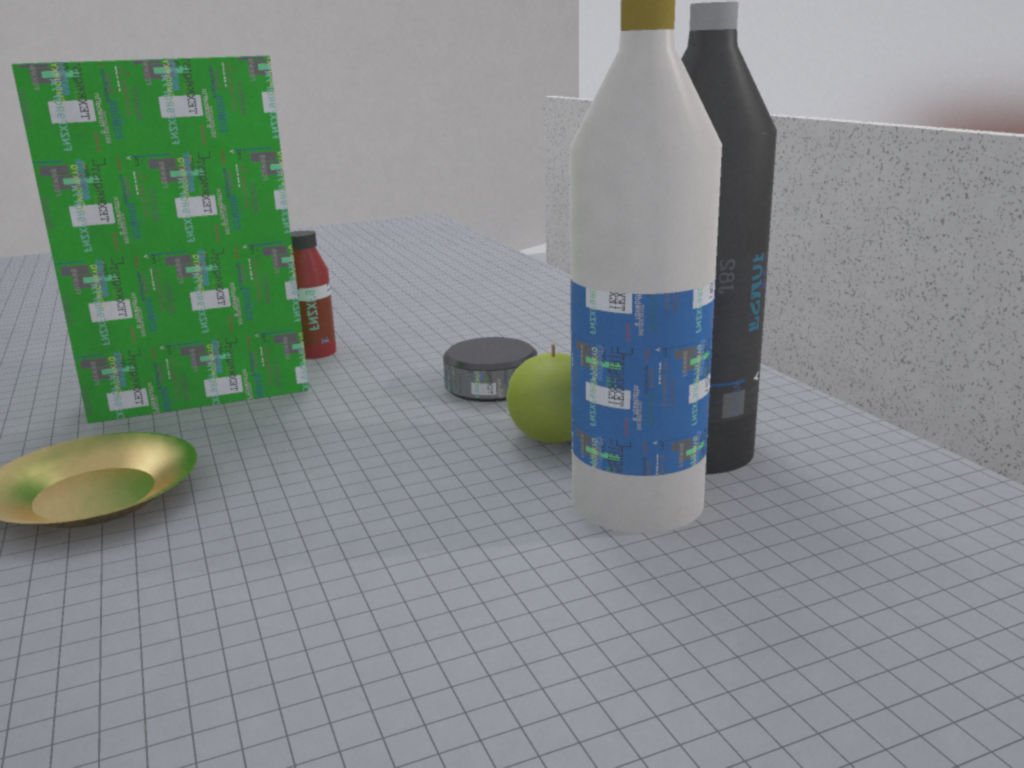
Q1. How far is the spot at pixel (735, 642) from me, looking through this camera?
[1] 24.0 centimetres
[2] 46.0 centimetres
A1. [2] 46.0 centimetres

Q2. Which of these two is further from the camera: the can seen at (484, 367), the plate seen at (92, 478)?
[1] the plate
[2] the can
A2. [2] the can

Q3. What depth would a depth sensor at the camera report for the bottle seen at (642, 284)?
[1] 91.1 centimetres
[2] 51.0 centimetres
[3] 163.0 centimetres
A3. [2] 51.0 centimetres

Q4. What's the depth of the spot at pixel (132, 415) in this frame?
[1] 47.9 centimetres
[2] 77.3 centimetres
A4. [2] 77.3 centimetres

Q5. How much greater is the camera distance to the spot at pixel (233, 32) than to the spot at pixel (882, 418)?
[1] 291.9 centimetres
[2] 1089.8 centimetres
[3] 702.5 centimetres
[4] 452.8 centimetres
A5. [1] 291.9 centimetres

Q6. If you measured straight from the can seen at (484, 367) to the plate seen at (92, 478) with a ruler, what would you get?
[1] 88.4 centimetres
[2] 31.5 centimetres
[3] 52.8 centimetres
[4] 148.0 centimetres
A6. [2] 31.5 centimetres

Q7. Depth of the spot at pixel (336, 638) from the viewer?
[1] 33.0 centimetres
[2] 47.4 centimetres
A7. [2] 47.4 centimetres

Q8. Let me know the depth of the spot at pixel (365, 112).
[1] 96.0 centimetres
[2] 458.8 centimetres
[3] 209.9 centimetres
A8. [2] 458.8 centimetres

